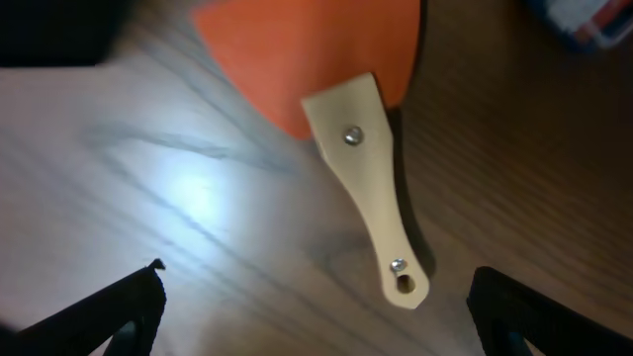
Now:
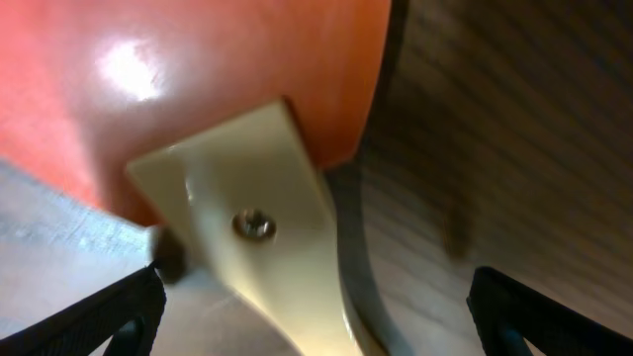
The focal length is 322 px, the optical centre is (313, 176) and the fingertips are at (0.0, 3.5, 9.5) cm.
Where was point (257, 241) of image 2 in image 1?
[353, 148]
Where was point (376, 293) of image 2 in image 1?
[410, 206]
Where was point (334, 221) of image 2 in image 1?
[390, 137]
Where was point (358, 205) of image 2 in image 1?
[401, 130]
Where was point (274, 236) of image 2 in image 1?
[362, 145]
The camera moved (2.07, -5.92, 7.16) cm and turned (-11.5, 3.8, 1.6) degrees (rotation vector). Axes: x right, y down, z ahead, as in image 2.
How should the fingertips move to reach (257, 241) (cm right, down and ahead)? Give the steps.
Match in image 1: (353, 148)
Lens distortion: small
Without the rotation = (353, 148) rotated by (11.5, -3.8, -1.6) degrees = (331, 80)
Shift in y = 80 - 241 = -161 px
Pixels from centre = 80 - 176 = -96 px
Depth = (focal length * move down - pixels from centre * move ahead) / shift = (322 * (-5.92) - (-96) * 7.16) / (-161) = (-1906.24 - (-687.36)) / (-161) = -1218.88 / (-161) = 7.6 cm
Right of the camera = (x - centre x) * depth / focal length = (257 - 313) * 7.6 / 322 = -1.3 cm
Down from the camera = (y - centre y) * depth / focal length = (241 - 176) * 7.6 / 322 = 1.5 cm
From the fingertips = (right, down, depth) - fingertips = (-1.3, 1.5, 7.6) - (0.0, 3.5, 9.5) = (-1.3, -2.0, -1.9) cm
Would the fingertips close on that exact spot? no
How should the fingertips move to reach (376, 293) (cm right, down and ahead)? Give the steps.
Match in image 1: (410, 206)
Lens distortion: small
Without the rotation = (410, 206) rotated by (11.5, -3.8, -1.6) degrees = (387, 139)
Shift in y = 139 - 293 = -154 px
Pixels from centre = 139 - 176 = -37 px
Depth = (focal length * move down - pixels from centre * move ahead) / shift = (322 * (-5.92) - (-37) * 7.16) / (-154) = (-1906.24 - (-264.92)) / (-154) = -1641.32 / (-154) = 10.7 cm
Right of the camera = (x - centre x) * depth / focal length = (376 - 313) * 10.7 / 322 = 2.1 cm
Down from the camera = (y - centre y) * depth / focal length = (293 - 176) * 10.7 / 322 = 3.9 cm
From the fingertips = (right, down, depth) - fingertips = (2.1, 3.9, 10.7) - (0.0, 3.5, 9.5) = (2.1, 0.4, 1.2) cm
Would the fingertips close on that exact spot? maybe
